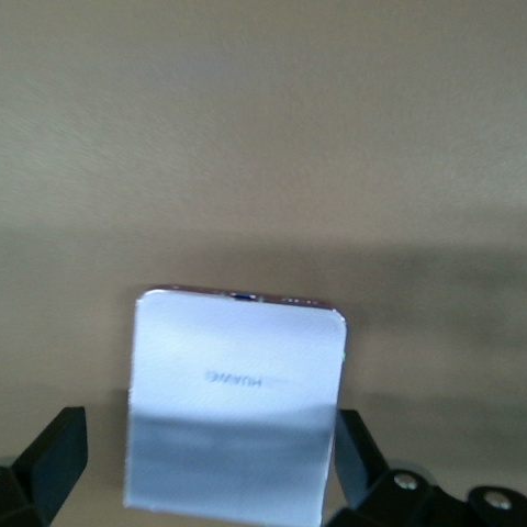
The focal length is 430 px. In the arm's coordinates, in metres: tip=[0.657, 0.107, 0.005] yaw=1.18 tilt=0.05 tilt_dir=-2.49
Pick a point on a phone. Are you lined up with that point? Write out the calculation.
Phone: at (235, 401)
Where the gripper would land: (215, 419)
Gap right in the picture ≈ 0.008 m
Gap up in the picture ≈ 0.011 m
Picture right, in the arm's axes = (cos(yaw), sin(yaw)) = (cos(1.18), sin(1.18)) = (0.381, 0.925)
Picture up, in the arm's axes = (-sin(yaw), cos(yaw)) = (-0.925, 0.381)
Move = gap right × picture right + gap up × picture up = 0.008 × (0.381, 0.925) + 0.011 × (-0.925, 0.381) = (-0.007, 0.012) m
Goal = tip + move = (0.657, 0.107) + (-0.007, 0.012) = (0.650, 0.119) m
Distance to move = √((-0.007)² + 0.012²) = 0.014 m
Lined up (within 0.02 m)? 0.014 < 0.02, so yes
